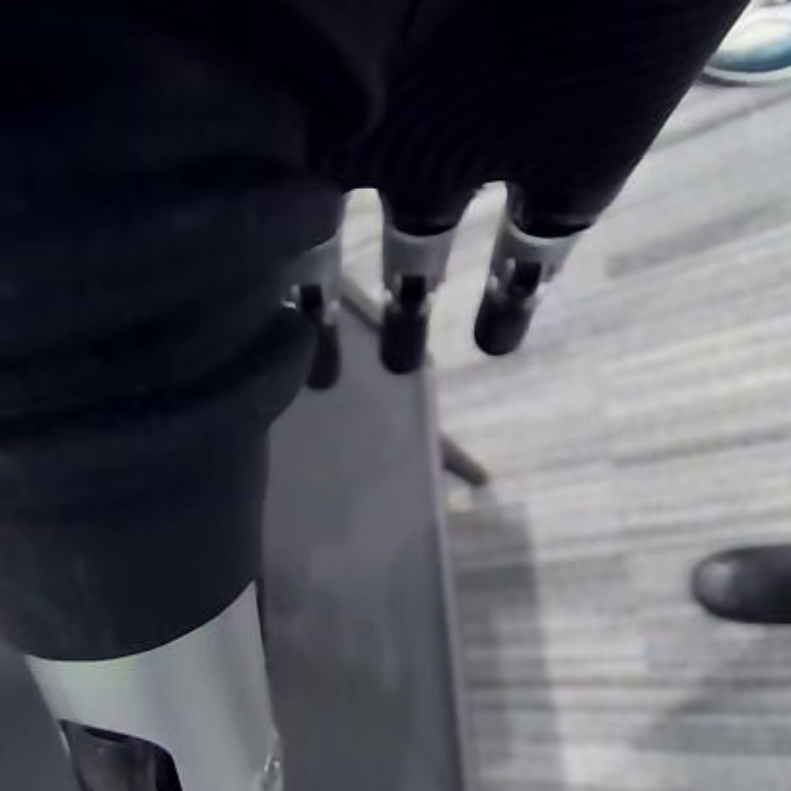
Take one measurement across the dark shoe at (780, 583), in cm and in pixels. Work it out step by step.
True size ≈ 6.4 cm
Endpoints: (780, 547), (780, 622)
Size in pixels = 622 − 547 = 75 px
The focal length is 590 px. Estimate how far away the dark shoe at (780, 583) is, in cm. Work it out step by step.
Depth = focal length × true size ÷ size in pixels = 590 × 6.4 ÷ 75 = 50.3 cm
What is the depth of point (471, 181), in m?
0.08
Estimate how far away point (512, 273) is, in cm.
13.8
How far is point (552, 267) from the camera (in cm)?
13.5
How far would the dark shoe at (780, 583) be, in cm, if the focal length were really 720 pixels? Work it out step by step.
Depth = focal length × true size ÷ size in pixels = 720 × 6.4 ÷ 75 = 61.4 cm
